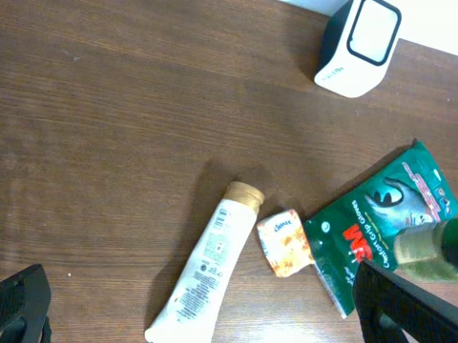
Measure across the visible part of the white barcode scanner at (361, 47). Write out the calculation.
True span ≈ 10.5 cm
Endpoints: (323, 35), (390, 57)
Span in pixels = √((390 - 323)² + (57 - 35)²) = 71 px
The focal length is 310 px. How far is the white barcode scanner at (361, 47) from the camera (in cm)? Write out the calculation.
Depth = focal length · true span / span in pixels = 310 · 10.5 / 71 = 45.8 cm
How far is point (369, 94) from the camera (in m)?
0.521
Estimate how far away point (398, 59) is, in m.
0.557
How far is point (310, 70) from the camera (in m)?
0.488
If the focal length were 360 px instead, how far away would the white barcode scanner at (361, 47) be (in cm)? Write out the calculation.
Depth = focal length · true span / span in pixels = 360 · 10.5 / 71 = 53.2 cm
